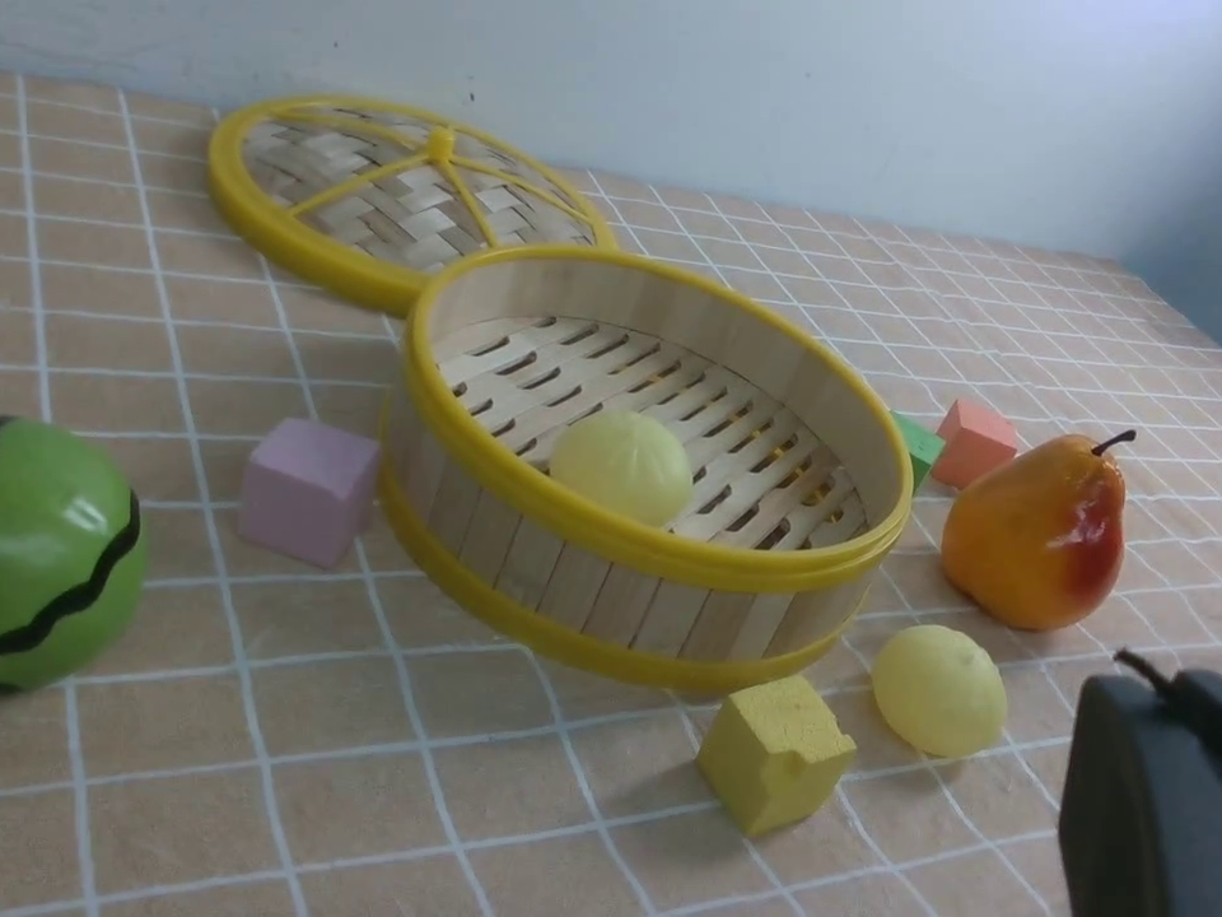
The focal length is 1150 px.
When the round green melon is dragged toward the photo's centre, which side of it leads, left or right? Right
If an object at the centre and the round green melon were listed from left to right, would the round green melon be listed before or after the centre object? Before
